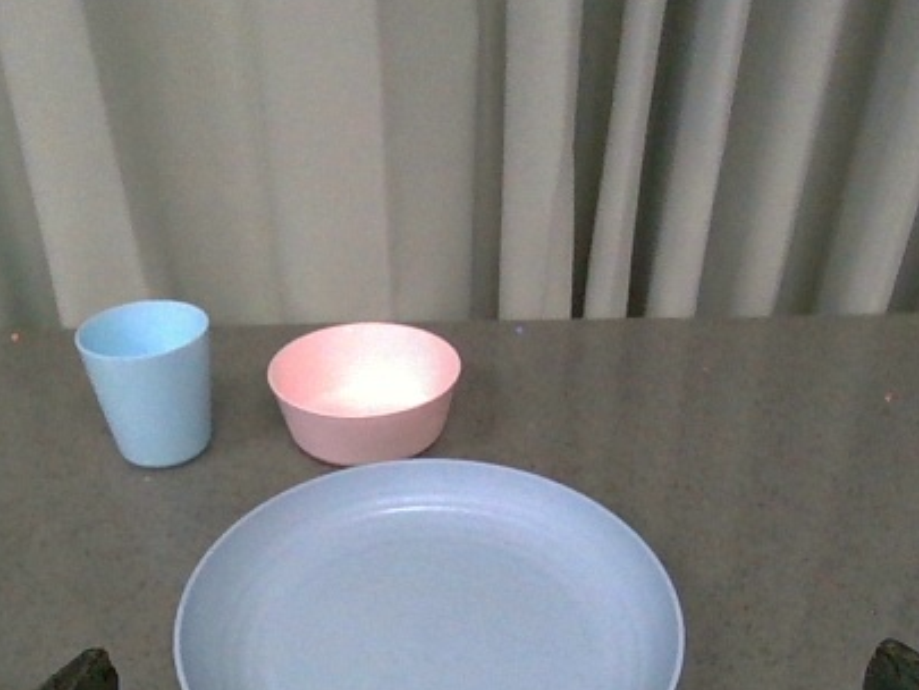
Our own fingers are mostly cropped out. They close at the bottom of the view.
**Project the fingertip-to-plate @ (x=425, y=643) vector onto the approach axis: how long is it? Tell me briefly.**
Roughly 244 millimetres ahead of the tips.

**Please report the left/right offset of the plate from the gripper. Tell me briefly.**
Should be 3 millimetres to the left.

